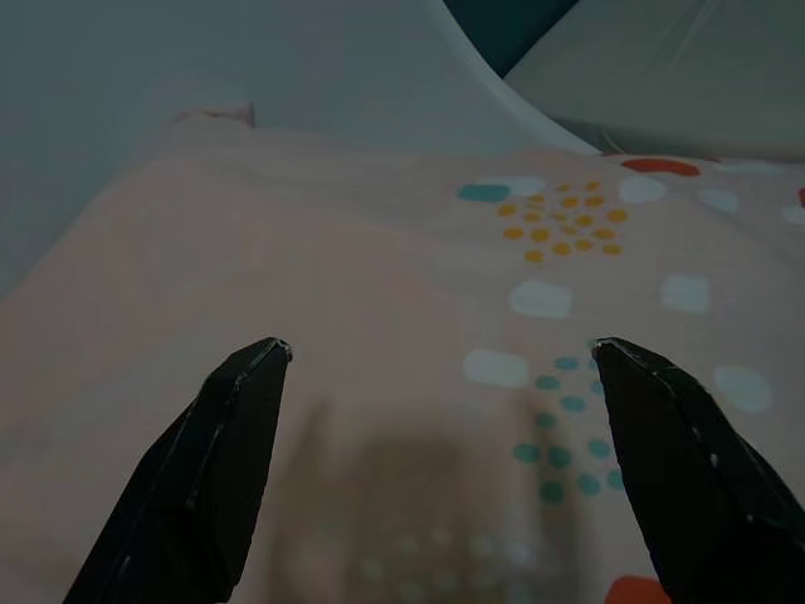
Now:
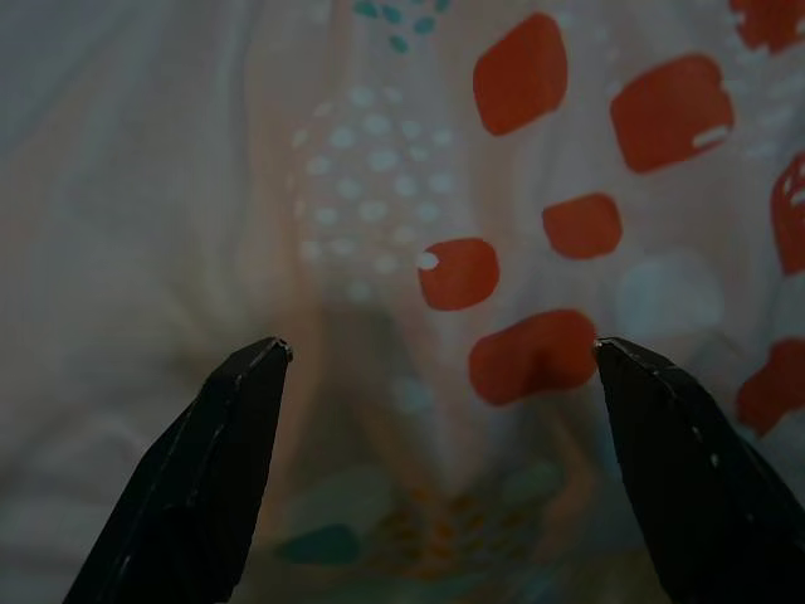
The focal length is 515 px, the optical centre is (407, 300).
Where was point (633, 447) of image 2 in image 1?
on the gripper
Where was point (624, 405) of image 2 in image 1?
on the gripper
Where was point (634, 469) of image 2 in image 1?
on the gripper
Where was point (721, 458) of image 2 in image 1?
on the gripper
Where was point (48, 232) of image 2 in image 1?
hidden
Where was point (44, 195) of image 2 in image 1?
hidden
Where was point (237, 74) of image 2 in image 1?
hidden
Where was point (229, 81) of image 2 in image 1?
hidden
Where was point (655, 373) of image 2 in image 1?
on the gripper
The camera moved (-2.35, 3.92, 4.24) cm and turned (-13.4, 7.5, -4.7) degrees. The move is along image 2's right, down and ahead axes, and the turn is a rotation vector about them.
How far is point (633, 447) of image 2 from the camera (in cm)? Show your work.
Same point in image 1: it moves with the camera, so can't triangulate
Depth by eye ≈ 9.5 cm
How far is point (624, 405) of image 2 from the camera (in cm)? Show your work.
Same point in image 1: it moves with the camera, so can't triangulate
Depth by eye ≈ 9.9 cm
